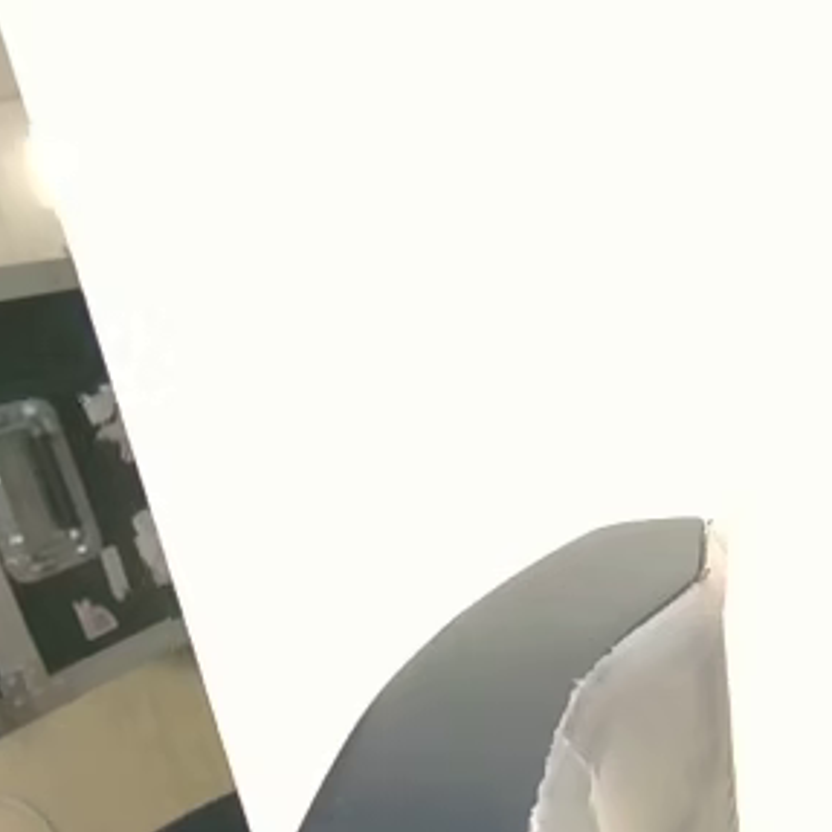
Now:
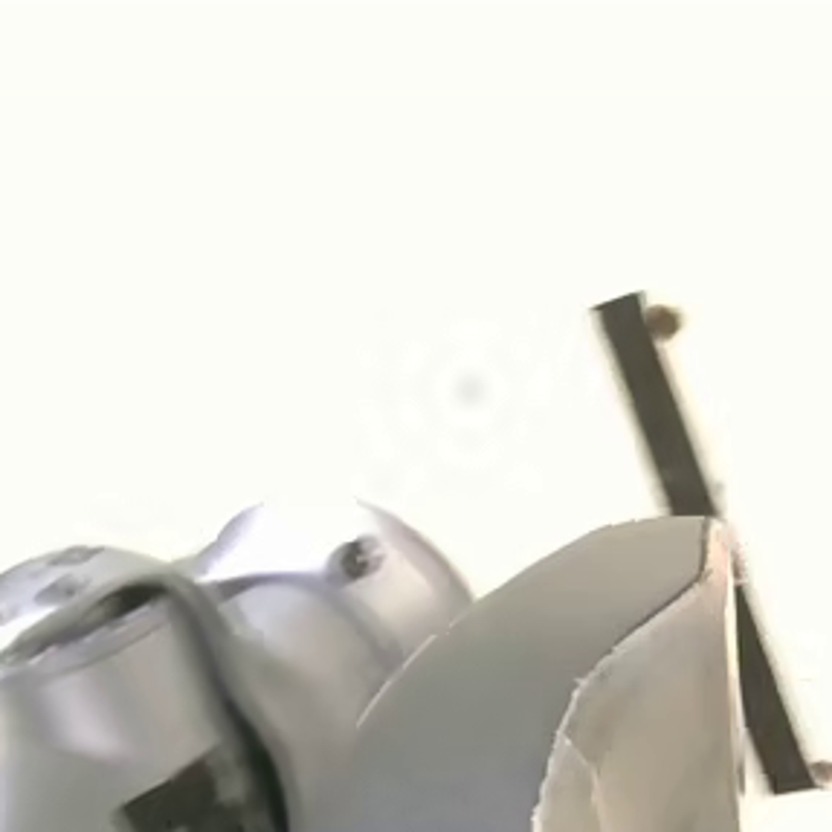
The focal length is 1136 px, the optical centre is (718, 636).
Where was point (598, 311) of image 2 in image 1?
out of view
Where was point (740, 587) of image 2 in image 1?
out of view
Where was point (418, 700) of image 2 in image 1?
on the gripper
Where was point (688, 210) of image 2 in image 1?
out of view
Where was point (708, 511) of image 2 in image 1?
out of view
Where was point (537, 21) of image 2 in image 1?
out of view
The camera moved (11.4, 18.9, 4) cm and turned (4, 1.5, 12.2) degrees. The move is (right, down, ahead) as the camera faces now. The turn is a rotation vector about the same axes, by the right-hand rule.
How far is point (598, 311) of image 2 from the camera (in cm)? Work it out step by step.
Same point in image 1: out of view, so can't triangulate
Estimated depth ~ 29.5 cm
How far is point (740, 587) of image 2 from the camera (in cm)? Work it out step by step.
Same point in image 1: out of view, so can't triangulate
Estimated depth ~ 31.6 cm
